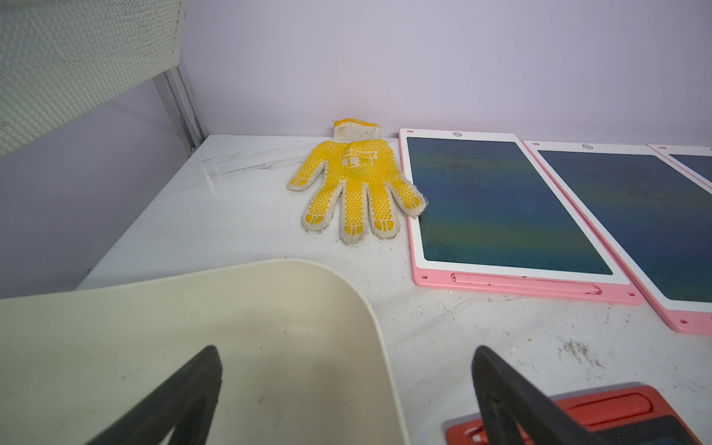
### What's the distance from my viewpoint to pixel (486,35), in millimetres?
Around 347 millimetres.

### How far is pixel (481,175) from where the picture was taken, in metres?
Around 0.331 metres.

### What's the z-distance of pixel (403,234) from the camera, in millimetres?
Around 261 millimetres.

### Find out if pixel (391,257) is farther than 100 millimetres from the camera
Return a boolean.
True

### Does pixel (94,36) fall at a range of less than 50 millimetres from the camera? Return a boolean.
False

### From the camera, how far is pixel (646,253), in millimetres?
Around 240 millimetres.

